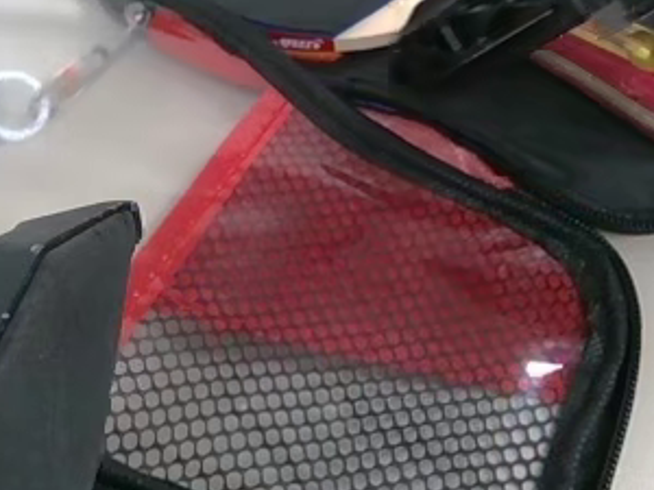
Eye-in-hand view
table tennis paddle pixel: Table tennis paddle not visible
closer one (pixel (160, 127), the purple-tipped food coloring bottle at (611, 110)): No purple-tipped food coloring bottle visible
